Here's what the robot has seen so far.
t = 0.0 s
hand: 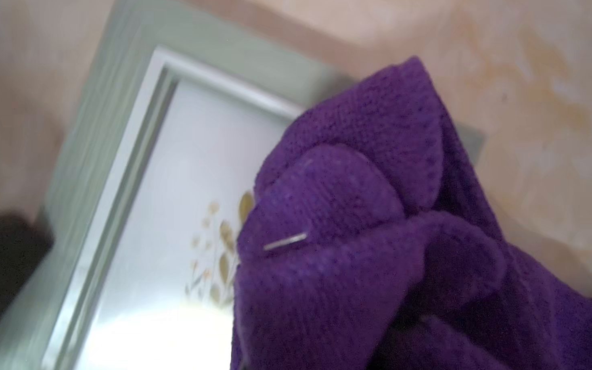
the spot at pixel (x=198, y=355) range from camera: 4.7 inches
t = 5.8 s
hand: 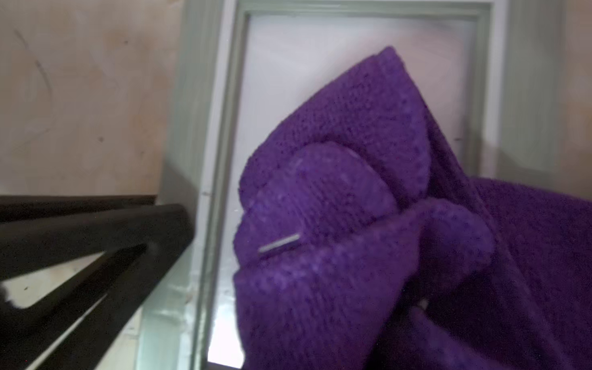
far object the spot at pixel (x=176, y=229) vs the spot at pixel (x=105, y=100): the spot at pixel (x=105, y=100)
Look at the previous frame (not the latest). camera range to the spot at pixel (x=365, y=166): 2.6 inches
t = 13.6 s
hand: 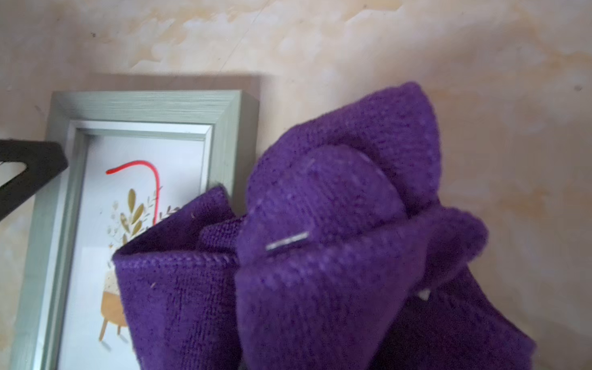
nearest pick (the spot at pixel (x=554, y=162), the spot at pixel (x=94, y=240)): the spot at pixel (x=554, y=162)
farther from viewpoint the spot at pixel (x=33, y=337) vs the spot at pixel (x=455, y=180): the spot at pixel (x=33, y=337)
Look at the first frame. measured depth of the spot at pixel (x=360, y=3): 4.4 inches
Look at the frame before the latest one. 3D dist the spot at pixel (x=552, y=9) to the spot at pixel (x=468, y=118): 2.0 inches
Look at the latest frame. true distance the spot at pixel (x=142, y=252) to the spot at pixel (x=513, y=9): 7.6 inches
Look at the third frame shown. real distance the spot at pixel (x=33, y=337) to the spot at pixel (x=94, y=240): 2.5 inches
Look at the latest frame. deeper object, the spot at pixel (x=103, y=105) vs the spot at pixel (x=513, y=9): the spot at pixel (x=103, y=105)
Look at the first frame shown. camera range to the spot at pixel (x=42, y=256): 4.2 inches
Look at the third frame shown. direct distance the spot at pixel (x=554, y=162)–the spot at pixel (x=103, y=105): 9.1 inches
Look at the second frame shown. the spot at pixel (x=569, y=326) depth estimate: 3.5 inches
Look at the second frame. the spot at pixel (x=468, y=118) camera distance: 4.2 inches
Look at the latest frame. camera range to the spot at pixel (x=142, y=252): 4.4 inches
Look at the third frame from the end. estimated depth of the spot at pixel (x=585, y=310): 4.1 inches
